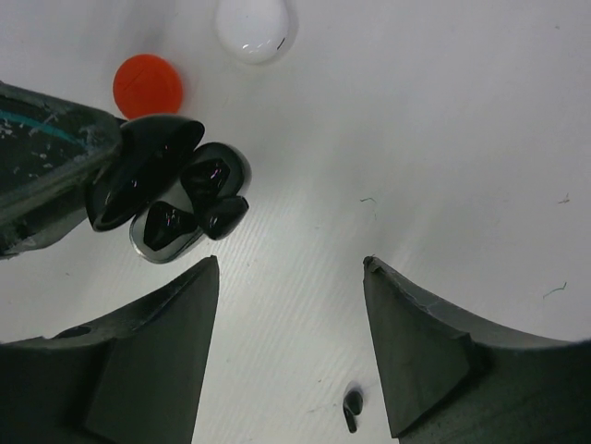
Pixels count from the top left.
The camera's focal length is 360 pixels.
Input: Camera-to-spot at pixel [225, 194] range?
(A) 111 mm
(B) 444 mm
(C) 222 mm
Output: A
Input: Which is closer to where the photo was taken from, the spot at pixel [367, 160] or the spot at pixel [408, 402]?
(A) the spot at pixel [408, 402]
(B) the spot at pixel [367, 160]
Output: A
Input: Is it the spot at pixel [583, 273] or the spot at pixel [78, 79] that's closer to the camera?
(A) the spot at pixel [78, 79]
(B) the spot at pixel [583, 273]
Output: B
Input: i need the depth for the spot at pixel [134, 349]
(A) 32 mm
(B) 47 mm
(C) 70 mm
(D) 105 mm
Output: C
